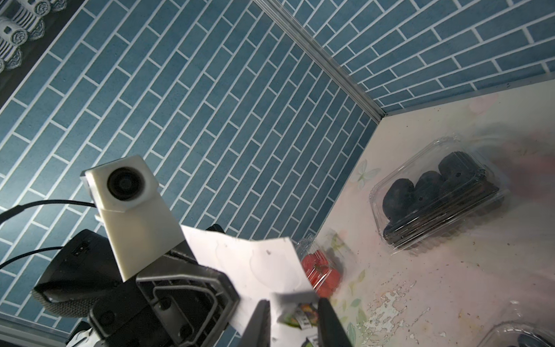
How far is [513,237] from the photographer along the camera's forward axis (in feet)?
1.02

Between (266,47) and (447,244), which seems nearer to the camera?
(447,244)

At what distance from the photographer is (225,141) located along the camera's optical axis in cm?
67.7

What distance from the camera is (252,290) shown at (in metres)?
0.10

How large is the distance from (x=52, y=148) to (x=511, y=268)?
3.004ft

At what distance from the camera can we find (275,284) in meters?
0.09

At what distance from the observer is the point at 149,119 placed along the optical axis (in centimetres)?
61.3

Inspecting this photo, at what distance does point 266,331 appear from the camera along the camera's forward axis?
7.9 cm

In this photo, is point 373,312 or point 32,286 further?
point 32,286

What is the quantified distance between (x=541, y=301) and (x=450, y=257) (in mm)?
114

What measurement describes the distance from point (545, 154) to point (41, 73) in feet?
3.28

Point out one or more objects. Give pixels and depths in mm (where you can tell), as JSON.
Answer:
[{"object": "black berry box", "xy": [438, 196], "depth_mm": 356}, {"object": "strawberry box", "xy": [320, 272], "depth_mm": 503}, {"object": "white sticker sheet", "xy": [258, 262], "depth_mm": 89}, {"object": "printed sticker", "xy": [297, 314]}]

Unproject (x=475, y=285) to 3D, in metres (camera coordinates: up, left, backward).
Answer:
(-0.156, -0.296, -0.317)

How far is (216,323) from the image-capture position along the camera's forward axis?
0.12 meters

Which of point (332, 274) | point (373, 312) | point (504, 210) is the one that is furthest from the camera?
point (332, 274)

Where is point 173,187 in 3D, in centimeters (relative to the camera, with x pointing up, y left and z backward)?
(-3.9, 28.8, -64.1)

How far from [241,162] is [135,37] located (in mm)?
395

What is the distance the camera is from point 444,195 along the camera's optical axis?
0.34m
